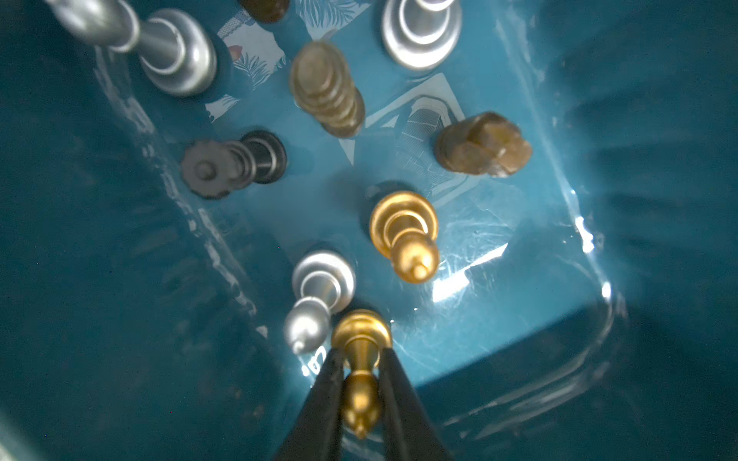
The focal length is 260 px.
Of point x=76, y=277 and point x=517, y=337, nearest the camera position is point x=76, y=277.
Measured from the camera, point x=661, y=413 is 8.7 cm away.
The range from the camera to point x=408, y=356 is 11.3 cm.
